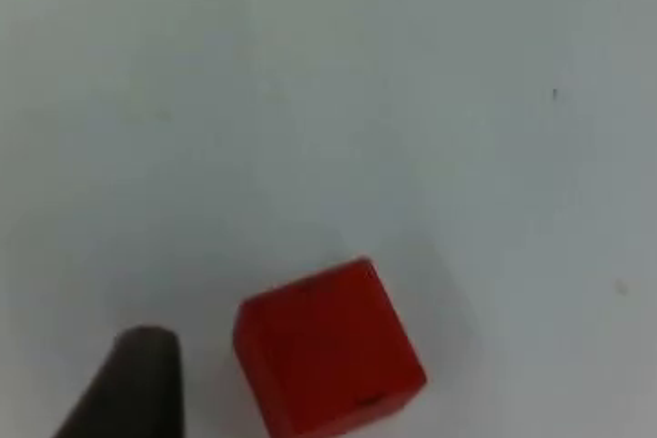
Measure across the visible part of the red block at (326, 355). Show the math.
Actual size ~ 5.5 cm
Edge pixels: (296, 282), (357, 428)
Size in the image = sqrt((357 - 296)**2 + (428 - 282)**2) = 158 px
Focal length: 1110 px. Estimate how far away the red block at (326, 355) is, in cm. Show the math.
Depth = focal length * actual size / size in the image = 1110 * 5.5 / 158 = 38.6 cm
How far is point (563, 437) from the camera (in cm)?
42.0
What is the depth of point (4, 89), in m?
0.482
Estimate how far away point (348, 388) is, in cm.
37.3
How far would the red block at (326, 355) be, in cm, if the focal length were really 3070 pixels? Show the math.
Depth = focal length * actual size / size in the image = 3070 * 5.5 / 158 = 106.9 cm
